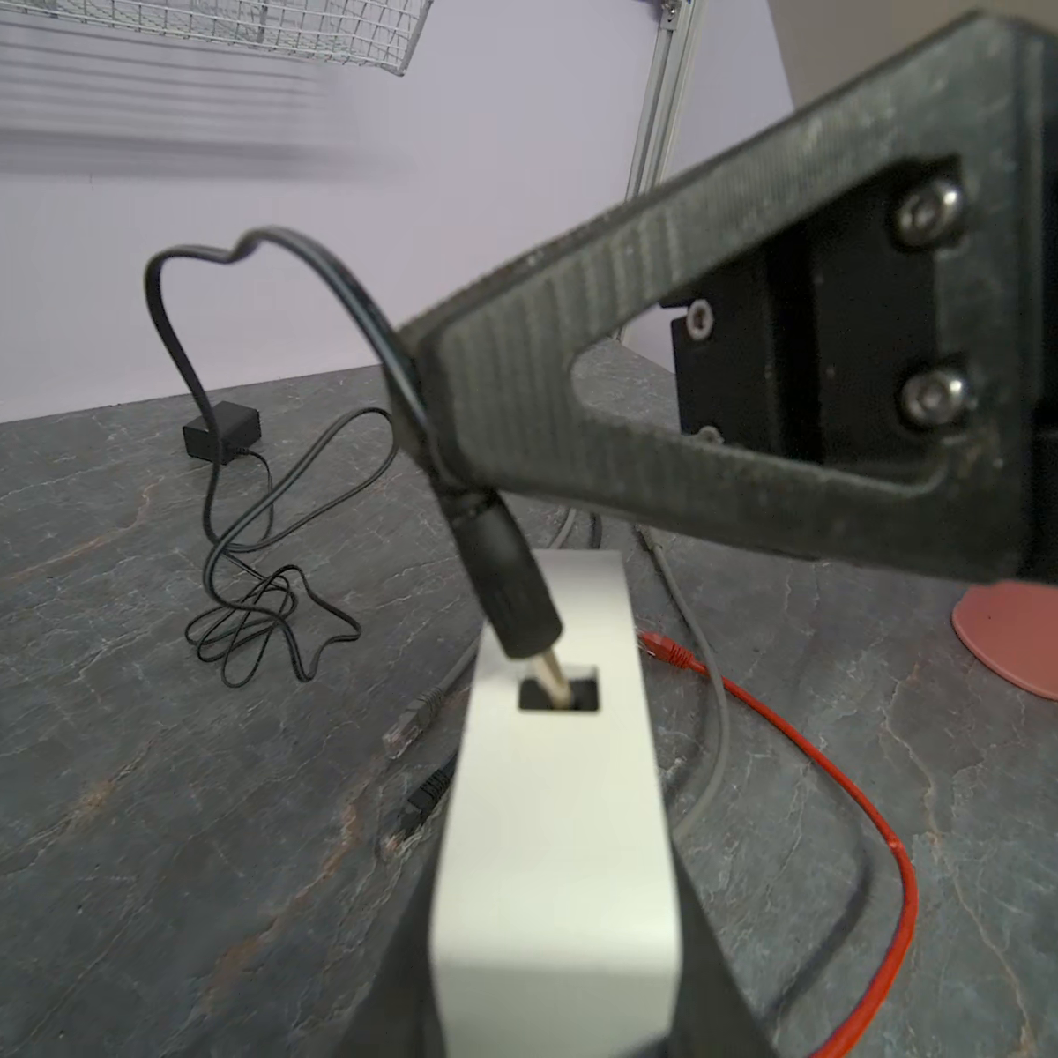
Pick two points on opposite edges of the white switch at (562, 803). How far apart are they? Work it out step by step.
Physical size ≈ 2.3 cm
Edge pixels: (448, 803), (663, 803)
Size in the image = 663 - 448 = 215 px
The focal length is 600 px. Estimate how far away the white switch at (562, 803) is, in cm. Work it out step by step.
Depth = focal length * physical size / size in the image = 600 * 2.3 / 215 = 6.4 cm
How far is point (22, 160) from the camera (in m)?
0.44
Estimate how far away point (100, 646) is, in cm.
33.0
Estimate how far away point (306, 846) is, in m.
0.27
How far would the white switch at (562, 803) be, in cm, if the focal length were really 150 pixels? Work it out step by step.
Depth = focal length * physical size / size in the image = 150 * 2.3 / 215 = 1.6 cm
